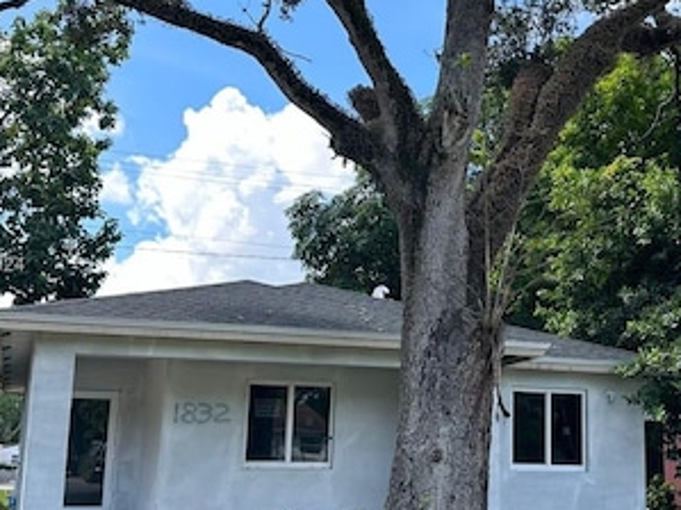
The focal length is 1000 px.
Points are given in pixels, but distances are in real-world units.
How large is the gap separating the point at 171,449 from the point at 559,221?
8.57 metres

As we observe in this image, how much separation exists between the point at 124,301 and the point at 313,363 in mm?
2543

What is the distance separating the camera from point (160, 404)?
45.4 feet

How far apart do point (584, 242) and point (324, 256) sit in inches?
561

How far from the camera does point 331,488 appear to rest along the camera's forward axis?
13.9m

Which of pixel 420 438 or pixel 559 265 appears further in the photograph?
pixel 559 265

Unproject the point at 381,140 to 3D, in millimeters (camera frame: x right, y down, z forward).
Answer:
(503, -1369, 11967)

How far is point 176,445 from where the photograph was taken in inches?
532

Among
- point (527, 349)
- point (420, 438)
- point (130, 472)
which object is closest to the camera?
point (420, 438)

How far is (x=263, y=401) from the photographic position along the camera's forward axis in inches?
551

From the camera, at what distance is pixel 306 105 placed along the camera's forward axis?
12437 mm

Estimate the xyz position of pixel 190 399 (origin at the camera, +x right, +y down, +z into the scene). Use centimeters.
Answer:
(-197, 193, 1367)

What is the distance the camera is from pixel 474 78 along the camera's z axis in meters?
11.7

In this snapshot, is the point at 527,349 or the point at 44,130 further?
the point at 44,130

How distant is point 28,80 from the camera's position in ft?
71.0

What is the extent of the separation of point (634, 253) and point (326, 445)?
619cm

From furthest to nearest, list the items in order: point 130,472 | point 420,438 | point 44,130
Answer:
point 44,130
point 130,472
point 420,438

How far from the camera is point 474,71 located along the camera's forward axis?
1172 centimetres

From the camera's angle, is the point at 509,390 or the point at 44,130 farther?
the point at 44,130

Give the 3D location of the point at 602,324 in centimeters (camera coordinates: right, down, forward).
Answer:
(443, 118, 1652)

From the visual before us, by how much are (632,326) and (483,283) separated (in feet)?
15.3

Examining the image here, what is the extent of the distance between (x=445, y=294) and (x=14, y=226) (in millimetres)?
12983

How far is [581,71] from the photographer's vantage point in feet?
39.5
